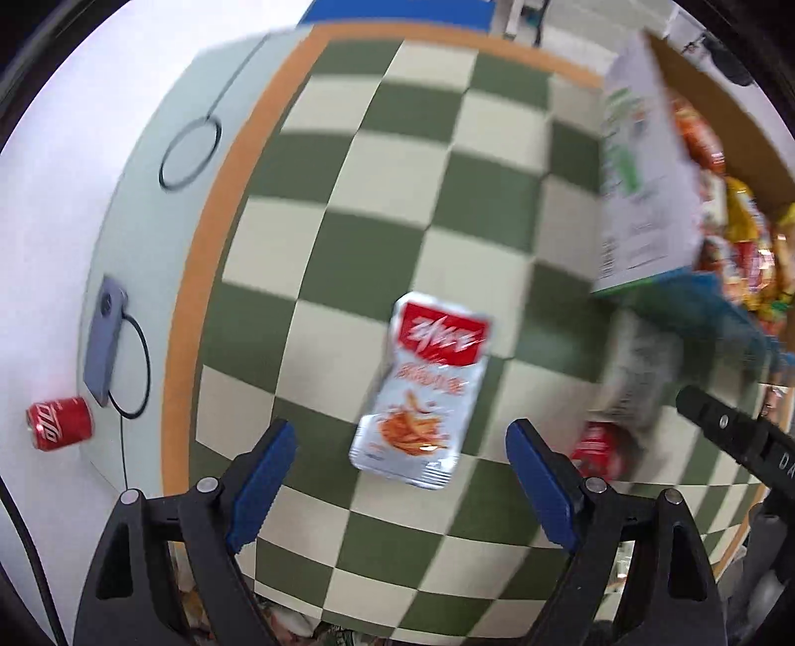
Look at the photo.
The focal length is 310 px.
camera range to the checkered bench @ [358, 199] - 21.0 cm
object width the glossy silver-and-red snack sachet - 6.7 cm
the glossy silver-and-red snack sachet distance to camera - 20.3 cm
